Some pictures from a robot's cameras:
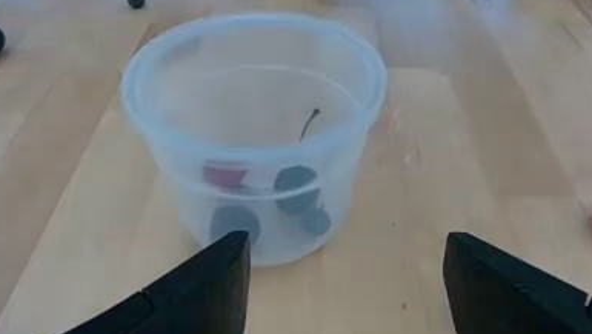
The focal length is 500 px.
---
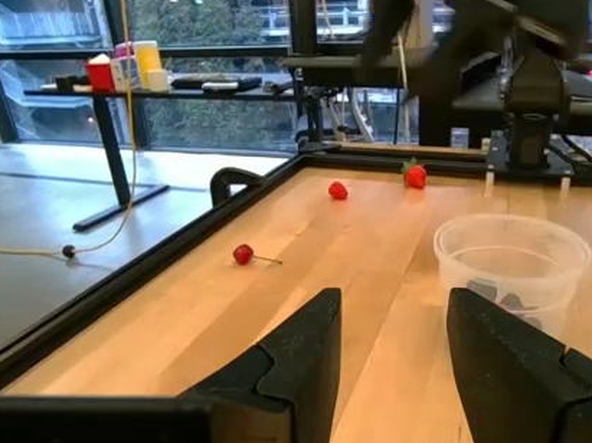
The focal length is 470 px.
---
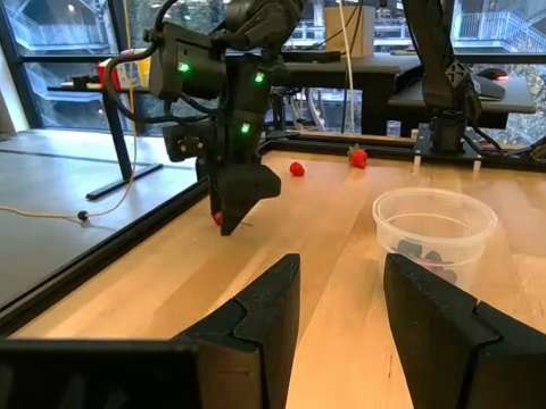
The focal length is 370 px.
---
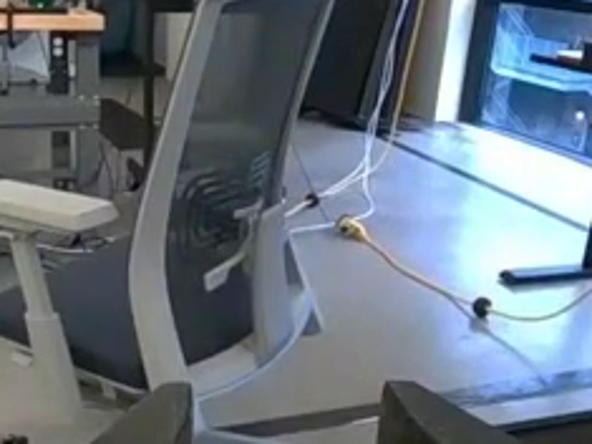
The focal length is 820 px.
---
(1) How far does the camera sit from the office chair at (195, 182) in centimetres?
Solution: 113.0
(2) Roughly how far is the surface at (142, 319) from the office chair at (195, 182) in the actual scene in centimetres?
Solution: 20.1
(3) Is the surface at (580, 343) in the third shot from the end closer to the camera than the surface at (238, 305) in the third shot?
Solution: no
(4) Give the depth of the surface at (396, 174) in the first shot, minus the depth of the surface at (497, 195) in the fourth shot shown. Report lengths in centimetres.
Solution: -308.9
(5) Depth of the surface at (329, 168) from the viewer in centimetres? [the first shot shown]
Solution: 18.7
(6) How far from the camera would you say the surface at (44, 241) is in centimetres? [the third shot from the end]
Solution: 230.0
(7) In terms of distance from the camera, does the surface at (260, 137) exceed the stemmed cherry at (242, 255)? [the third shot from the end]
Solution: yes
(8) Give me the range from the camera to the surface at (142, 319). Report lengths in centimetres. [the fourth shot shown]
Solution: 109.9
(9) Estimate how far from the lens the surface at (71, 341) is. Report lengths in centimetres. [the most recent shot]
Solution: 112.8
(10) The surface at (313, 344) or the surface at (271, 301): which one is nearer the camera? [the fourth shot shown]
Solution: surface at (271, 301)
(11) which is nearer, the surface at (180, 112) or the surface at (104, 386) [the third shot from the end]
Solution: surface at (104, 386)
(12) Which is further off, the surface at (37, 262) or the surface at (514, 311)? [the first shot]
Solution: surface at (37, 262)
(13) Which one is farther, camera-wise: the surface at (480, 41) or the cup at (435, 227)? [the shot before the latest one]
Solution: surface at (480, 41)
